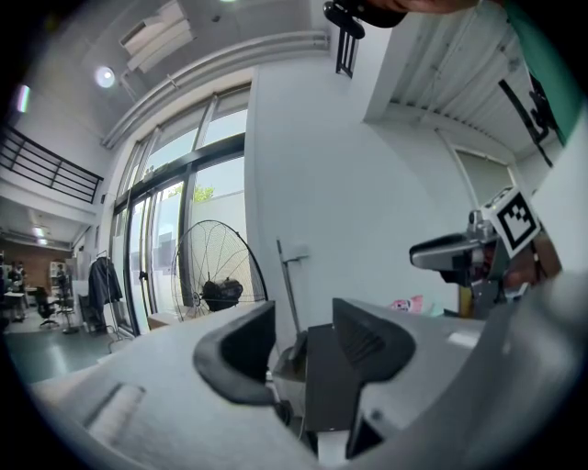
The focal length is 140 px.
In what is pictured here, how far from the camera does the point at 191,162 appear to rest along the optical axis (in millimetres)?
1384

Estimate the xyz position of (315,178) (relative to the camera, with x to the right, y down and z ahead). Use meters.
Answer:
(0.124, -0.406, 0.986)

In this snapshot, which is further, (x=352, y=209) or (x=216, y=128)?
(x=216, y=128)

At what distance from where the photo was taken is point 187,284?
1149 millimetres

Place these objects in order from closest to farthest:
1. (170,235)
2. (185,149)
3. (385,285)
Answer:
1. (385,285)
2. (170,235)
3. (185,149)

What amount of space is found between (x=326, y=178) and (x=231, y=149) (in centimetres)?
121.1

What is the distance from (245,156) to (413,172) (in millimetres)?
1469

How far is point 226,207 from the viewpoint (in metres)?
1.338

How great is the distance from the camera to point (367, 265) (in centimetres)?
86.3

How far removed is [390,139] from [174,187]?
2573mm

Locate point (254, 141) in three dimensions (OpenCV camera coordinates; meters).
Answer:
(-0.401, -0.820, 1.083)

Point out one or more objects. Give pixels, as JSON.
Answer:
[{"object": "dark machine", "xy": [333, 390]}]

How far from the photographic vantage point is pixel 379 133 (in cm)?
103.5

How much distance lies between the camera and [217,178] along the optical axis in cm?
143.2

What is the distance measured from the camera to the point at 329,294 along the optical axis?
851mm

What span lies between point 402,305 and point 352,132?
53.03 inches

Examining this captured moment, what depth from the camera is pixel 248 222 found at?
943 mm

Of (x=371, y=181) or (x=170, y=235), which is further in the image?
(x=170, y=235)
